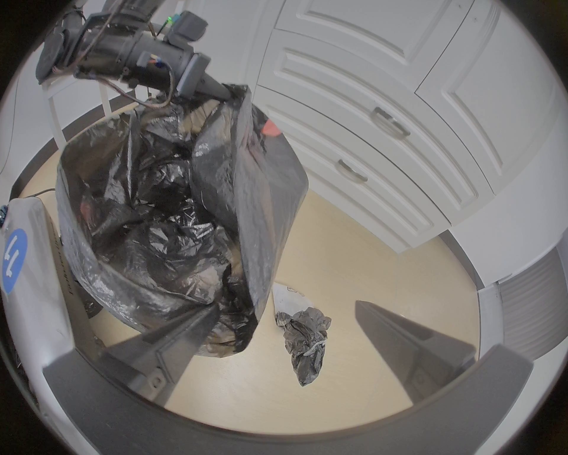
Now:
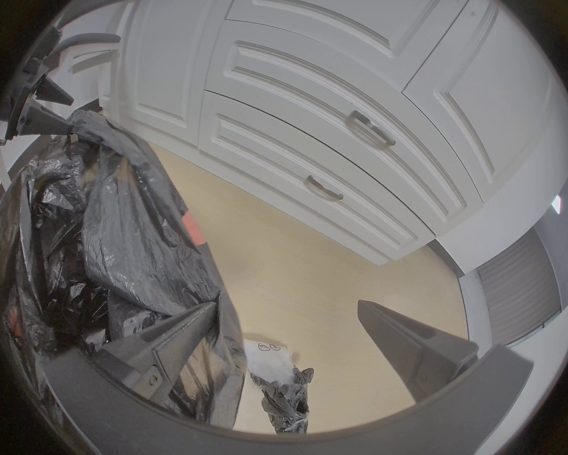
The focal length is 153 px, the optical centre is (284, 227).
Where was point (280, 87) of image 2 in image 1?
[319, 87]
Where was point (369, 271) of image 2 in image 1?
[388, 255]
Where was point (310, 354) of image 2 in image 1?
[328, 312]
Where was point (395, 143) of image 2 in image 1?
[411, 134]
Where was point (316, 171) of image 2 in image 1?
[345, 156]
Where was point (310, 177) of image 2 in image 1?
[340, 160]
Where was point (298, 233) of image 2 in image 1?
[326, 210]
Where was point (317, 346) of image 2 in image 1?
[335, 307]
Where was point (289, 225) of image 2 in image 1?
[319, 203]
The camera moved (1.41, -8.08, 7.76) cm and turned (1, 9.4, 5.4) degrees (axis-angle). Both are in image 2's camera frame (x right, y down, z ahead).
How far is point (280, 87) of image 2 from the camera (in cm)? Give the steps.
In image 1: (319, 87)
Lens distortion: too large to triangulate
Depth ~ 24.8 cm
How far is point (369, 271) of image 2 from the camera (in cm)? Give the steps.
In image 1: (388, 255)
Lens distortion: too large to triangulate
Depth ~ 53.2 cm
